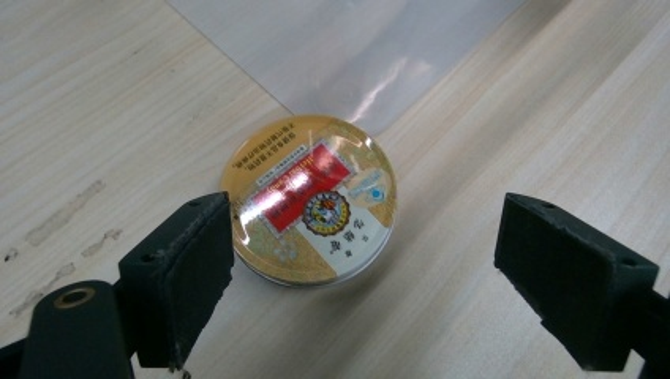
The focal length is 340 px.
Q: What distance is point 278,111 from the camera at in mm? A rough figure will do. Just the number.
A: 174
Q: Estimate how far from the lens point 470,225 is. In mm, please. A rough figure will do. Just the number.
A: 153
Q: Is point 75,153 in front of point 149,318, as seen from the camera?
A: no
